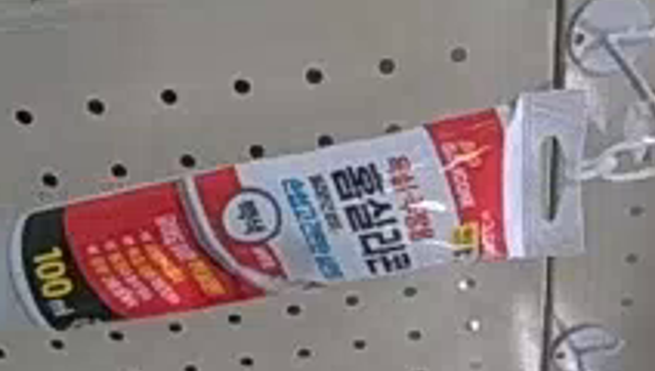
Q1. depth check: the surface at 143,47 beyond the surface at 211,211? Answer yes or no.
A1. Yes.

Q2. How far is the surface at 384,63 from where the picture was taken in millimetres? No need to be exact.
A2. 267

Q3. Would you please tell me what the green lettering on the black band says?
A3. The lettering on the black band is yellow rather than green, and it reads "100 ml".

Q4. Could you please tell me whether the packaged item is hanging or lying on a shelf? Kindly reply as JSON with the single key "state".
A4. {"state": "hanging"}

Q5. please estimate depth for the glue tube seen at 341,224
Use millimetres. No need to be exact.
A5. 182

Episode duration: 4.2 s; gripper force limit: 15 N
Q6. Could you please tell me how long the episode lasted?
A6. 4.2 s

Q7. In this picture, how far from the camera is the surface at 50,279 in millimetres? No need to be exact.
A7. 185

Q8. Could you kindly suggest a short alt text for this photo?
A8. Product with Korean labelling on a pegboard

